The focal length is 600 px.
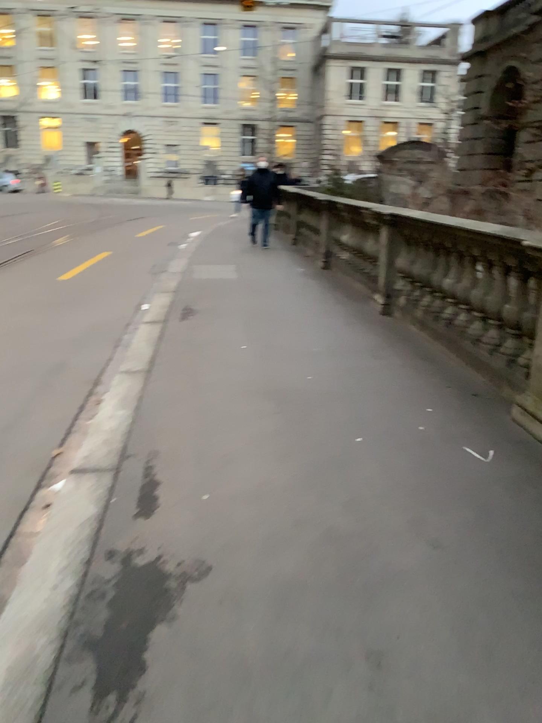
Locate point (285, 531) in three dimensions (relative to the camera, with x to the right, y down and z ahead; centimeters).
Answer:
(6, 75, 251)

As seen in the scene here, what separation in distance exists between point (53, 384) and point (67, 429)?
0.80m

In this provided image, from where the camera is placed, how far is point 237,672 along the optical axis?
1.79 meters

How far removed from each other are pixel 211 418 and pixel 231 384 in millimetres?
567

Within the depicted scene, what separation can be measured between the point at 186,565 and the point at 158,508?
44cm

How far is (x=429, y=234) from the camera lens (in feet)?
16.1

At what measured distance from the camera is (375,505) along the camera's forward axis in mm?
2682

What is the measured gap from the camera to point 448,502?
8.84 ft

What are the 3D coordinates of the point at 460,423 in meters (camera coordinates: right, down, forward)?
(1.13, 0.41, 3.53)

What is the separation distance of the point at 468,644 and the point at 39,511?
75.5 inches

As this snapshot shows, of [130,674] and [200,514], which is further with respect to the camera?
[200,514]

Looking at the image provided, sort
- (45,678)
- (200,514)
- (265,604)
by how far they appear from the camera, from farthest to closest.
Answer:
1. (200,514)
2. (265,604)
3. (45,678)

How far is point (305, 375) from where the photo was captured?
432cm

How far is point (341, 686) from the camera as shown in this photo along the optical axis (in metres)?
1.74

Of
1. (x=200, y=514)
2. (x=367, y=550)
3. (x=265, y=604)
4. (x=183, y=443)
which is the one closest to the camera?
(x=265, y=604)

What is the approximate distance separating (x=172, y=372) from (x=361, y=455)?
5.79ft

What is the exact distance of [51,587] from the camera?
85.8 inches

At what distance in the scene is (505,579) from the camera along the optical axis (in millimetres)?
2193

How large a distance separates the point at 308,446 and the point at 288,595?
3.95ft

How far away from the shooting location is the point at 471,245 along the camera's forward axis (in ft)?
14.4

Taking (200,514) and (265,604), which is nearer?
(265,604)

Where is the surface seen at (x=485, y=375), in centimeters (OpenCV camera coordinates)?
(150, 15, 416)

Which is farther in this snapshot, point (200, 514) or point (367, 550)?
point (200, 514)
